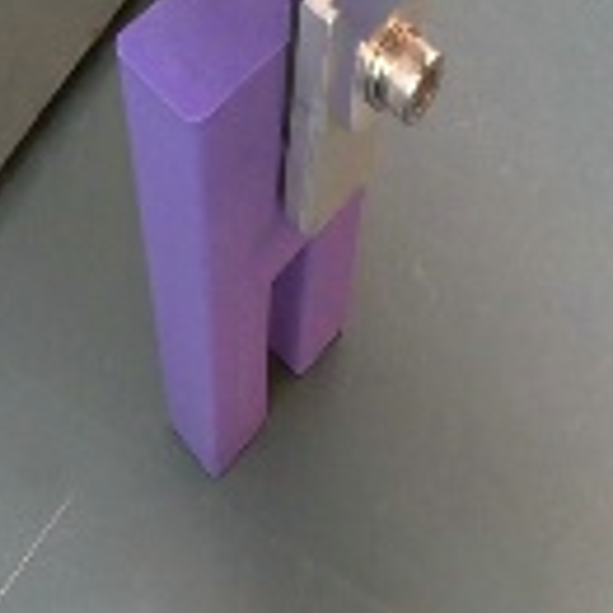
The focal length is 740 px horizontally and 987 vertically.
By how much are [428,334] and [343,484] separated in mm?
43

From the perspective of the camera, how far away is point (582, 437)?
0.662ft

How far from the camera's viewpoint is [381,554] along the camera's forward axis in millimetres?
186

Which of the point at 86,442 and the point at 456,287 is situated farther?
the point at 456,287

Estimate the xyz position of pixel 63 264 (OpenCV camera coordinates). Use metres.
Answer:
(-0.076, -0.010, 0.222)

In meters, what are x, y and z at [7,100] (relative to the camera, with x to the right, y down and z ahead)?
(-0.099, -0.051, 0.231)

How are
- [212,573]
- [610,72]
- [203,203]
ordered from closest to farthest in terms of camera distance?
1. [203,203]
2. [212,573]
3. [610,72]

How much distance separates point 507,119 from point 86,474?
0.162 metres

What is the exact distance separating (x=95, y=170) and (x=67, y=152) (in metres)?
0.013

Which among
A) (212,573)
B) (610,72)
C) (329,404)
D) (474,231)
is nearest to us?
(212,573)

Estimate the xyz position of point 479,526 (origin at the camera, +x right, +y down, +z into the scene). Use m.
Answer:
(0.043, 0.041, 0.190)

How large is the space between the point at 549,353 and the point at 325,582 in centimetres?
8.1

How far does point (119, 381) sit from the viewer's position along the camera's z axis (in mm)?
204

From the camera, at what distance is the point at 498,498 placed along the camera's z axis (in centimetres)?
19.3

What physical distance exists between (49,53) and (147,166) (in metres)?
0.122

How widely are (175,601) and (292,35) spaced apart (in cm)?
10.5

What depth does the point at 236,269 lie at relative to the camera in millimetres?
161

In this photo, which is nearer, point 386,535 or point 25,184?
point 386,535

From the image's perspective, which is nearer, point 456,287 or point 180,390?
point 180,390

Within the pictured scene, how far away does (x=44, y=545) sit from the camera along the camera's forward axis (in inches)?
7.18

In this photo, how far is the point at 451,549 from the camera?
187 mm

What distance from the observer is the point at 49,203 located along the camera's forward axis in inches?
9.17

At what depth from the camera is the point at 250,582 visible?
18.1 cm
